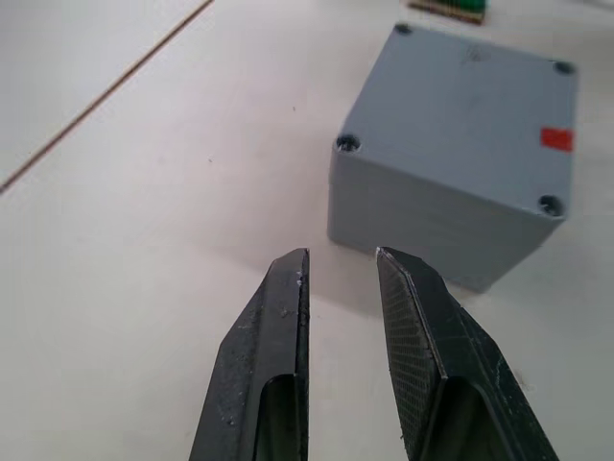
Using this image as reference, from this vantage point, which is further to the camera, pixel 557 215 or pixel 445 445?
pixel 557 215

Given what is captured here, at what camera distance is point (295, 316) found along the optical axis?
2.62 inches

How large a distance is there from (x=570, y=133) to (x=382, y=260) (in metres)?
0.08

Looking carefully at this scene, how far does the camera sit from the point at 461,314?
68 mm

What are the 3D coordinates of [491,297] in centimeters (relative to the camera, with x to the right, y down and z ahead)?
(7.2, 2.7, 14.5)

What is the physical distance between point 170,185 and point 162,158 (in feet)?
0.06

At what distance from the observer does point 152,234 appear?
0.519ft

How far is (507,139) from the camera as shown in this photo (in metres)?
0.12

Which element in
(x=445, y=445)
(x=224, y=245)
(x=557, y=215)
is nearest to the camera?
(x=445, y=445)

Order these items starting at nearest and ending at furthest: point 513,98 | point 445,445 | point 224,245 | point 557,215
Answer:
point 445,445 < point 557,215 < point 513,98 < point 224,245

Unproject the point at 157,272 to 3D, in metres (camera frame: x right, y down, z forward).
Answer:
(-0.059, 0.017, 0.149)

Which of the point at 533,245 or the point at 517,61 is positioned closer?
the point at 533,245

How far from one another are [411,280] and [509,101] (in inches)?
3.56

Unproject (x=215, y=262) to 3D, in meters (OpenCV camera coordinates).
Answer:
(-0.037, 0.014, 0.152)

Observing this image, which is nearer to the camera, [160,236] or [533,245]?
[533,245]

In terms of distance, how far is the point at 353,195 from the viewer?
128 mm

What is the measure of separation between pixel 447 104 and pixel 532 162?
0.109 feet

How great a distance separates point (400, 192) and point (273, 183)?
0.232 feet

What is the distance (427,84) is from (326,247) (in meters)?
0.07

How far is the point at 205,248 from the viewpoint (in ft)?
0.51

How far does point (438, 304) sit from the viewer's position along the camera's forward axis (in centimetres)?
6.9

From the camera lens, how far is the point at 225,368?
61 millimetres

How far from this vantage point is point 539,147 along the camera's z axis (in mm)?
117
